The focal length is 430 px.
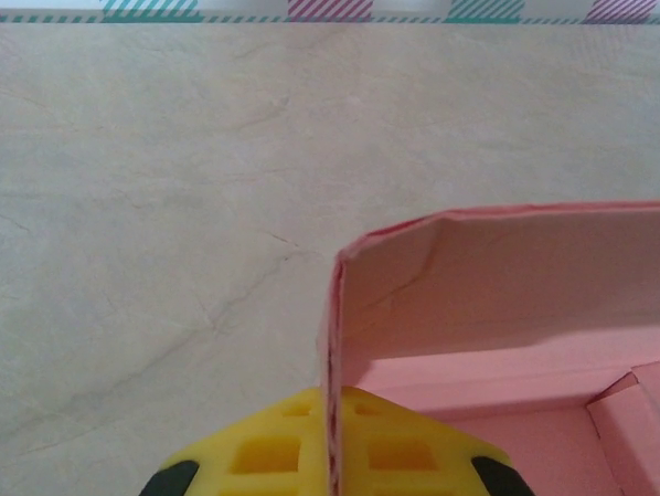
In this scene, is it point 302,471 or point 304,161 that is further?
point 304,161

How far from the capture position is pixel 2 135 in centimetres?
29.4

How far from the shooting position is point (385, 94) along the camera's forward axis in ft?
1.194

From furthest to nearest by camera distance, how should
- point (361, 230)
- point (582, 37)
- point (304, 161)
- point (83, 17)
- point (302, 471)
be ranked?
point (582, 37)
point (83, 17)
point (304, 161)
point (361, 230)
point (302, 471)

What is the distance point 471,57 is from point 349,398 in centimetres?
41.2

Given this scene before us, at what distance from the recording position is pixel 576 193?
317 mm

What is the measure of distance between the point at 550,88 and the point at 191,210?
0.337 m

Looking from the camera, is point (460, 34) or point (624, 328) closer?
point (624, 328)

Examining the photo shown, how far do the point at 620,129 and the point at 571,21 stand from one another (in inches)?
8.52

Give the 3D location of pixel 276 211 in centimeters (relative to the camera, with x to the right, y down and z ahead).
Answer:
(-3.4, -2.3, 27.9)

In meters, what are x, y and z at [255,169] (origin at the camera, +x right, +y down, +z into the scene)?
(-0.051, -0.054, 0.299)

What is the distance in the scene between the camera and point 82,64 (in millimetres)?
347

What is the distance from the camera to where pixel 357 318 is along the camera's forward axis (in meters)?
0.101

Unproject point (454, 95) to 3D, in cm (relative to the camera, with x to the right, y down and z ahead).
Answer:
(10.7, -13.1, 37.3)

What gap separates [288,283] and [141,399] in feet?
0.311

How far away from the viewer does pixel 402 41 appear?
1.363 ft

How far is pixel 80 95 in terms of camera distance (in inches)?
12.80

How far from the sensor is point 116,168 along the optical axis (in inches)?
11.29

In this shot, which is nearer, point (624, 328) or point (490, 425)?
point (624, 328)

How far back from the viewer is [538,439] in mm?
203

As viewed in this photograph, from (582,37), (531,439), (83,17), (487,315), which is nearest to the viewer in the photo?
(487,315)

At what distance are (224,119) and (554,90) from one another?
0.298 m

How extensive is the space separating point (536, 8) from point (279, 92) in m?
0.337
